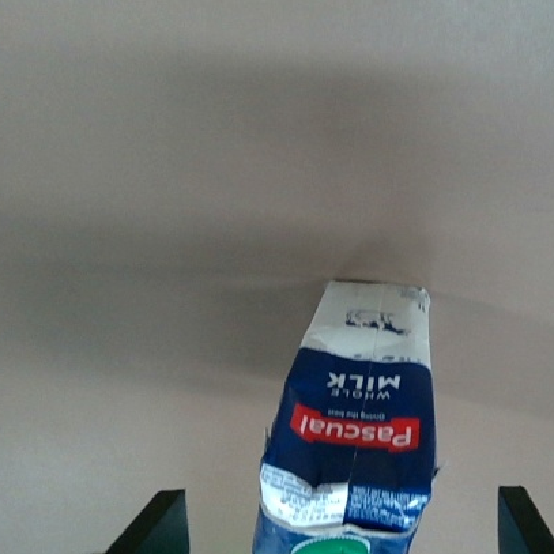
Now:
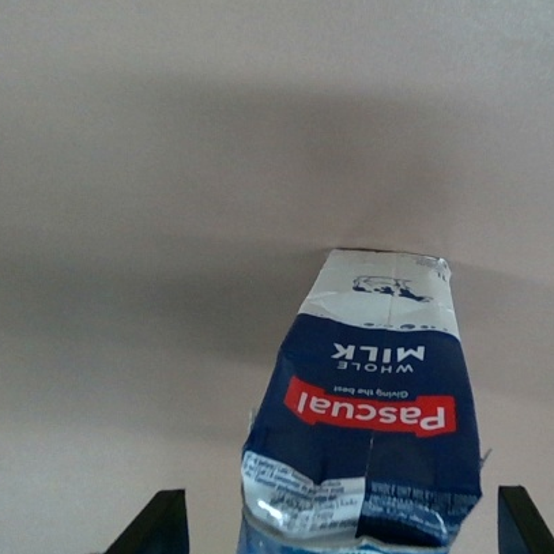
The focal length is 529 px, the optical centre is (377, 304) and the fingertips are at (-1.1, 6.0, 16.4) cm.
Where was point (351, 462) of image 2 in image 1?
[339, 470]
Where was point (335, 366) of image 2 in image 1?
[329, 393]
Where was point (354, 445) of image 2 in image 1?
[342, 458]
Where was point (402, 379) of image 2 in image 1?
[381, 403]
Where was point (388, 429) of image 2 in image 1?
[368, 445]
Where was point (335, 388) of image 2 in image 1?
[329, 411]
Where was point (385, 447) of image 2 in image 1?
[365, 459]
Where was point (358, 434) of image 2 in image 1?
[345, 449]
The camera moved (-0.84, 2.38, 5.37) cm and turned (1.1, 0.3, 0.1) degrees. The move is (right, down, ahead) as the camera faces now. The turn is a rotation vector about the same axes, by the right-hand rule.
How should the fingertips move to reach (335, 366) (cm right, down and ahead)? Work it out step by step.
Match in image 1: (329, 393)
Lens distortion: small
Without the rotation = (329, 393) rotated by (-1.1, -0.3, -0.1) degrees = (326, 404)
Parallax in y = 404 - 366 = 38 px
Pixels from centre = 404 - 304 = 100 px
Depth = (focal length * move down - pixels from centre * move ahead) / parallax = (529 * 2.38 - 100 * 5.37) / 38 = (1259.02 - 537) / 38 = 722.02 / 38 = 19.0 cm
Right of the camera = (x - centre x) * depth / focal length = (335 - 377) * 19.0 / 529 = -1.5 cm
Down from the camera = (y - centre y) * depth / focal length = (366 - 304) * 19.0 / 529 = 2.2 cm
From the fingertips = (right, down, depth) - fingertips = (-1.5, 2.2, 19.0) - (-1.1, 6.0, 16.4) = (-0.4, -3.8, 2.6) cm
If I closed now, would that point be between the fingertips? no
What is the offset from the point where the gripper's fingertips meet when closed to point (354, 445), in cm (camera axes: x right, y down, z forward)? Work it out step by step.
Match in image 1: (342, 458)
Lens distortion: small
Without the rotation = (342, 458) rotated by (-1.1, -0.3, -0.1) degrees = (339, 469)
Parallax in y = 469 - 445 = 24 px
Pixels from centre = 469 - 304 = 165 px
Depth = (focal length * move down - pixels from centre * move ahead) / parallax = (529 * 2.38 - 165 * 5.37) / 24 = (1259.02 - 886.05) / 24 = 372.97 / 24 = 15.5 cm
Right of the camera = (x - centre x) * depth / focal length = (354 - 377) * 15.5 / 529 = -0.7 cm
Down from the camera = (y - centre y) * depth / focal length = (445 - 304) * 15.5 / 529 = 4.1 cm
From the fingertips = (right, down, depth) - fingertips = (-0.7, 4.1, 15.5) - (-1.1, 6.0, 16.4) = (0.4, -1.9, -0.9) cm
If I closed now, would that point be between the fingertips? no
